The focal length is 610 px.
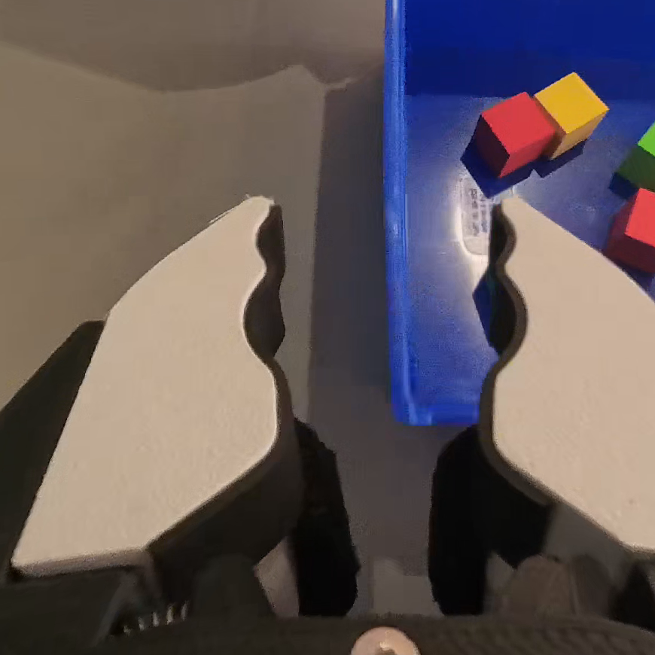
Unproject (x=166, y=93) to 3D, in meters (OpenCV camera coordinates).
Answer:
(-0.079, -0.118, 0.300)

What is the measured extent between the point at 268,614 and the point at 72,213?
0.263 meters

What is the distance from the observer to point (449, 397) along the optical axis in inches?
10.01

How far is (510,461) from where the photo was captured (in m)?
0.071

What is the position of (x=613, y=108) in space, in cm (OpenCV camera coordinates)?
(15.0, -11.4, 28.9)

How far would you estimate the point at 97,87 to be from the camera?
30.2cm

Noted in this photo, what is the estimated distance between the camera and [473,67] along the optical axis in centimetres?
29.7

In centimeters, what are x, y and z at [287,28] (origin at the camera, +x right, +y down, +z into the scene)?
(-2.0, -15.9, 30.7)

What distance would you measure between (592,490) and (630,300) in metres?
0.037

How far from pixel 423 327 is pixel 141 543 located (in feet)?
0.684

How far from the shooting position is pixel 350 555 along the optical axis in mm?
249

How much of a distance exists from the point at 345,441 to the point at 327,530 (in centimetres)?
3.4

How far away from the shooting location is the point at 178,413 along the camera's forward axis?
0.266 ft

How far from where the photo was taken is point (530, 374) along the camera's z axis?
8.1cm

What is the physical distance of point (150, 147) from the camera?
294 mm

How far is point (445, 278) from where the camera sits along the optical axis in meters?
0.270
